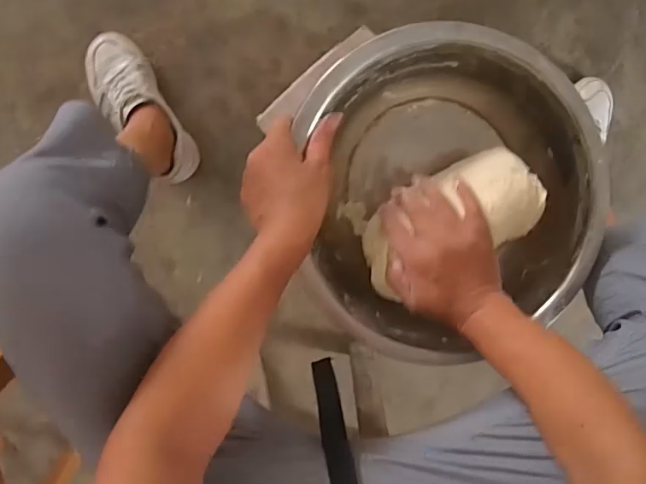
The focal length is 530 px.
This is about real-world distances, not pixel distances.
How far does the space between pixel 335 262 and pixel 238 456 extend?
9.04 inches

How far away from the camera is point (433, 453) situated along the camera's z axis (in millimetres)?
438

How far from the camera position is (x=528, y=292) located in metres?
0.554

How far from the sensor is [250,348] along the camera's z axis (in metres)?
0.382

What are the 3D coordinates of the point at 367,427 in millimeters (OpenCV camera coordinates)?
(60, 239, 650)

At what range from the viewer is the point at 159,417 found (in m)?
0.312

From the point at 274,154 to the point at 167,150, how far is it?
24.8cm

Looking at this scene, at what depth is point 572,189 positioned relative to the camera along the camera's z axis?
55.3 centimetres

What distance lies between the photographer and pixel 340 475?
41.3 centimetres

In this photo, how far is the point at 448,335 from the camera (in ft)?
1.751

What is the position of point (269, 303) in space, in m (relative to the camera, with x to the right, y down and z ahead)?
(-0.041, 0.047, 0.402)

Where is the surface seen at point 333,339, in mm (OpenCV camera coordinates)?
(18, 156, 834)

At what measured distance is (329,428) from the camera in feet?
1.521

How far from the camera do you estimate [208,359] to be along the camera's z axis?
352 millimetres
